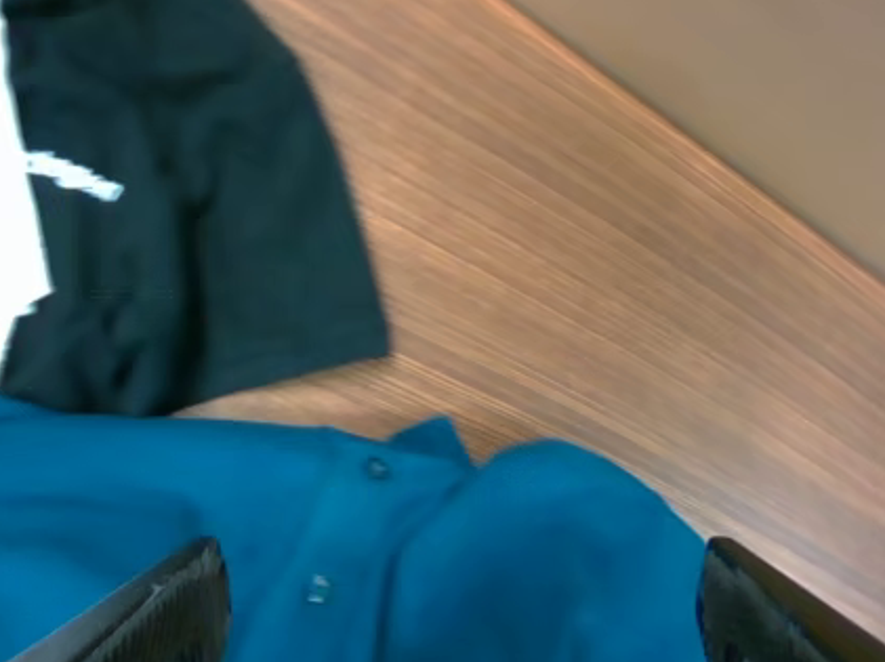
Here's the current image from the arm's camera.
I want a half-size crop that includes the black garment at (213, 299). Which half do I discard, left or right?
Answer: Right.
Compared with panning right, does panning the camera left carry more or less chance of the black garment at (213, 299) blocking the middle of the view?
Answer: More.
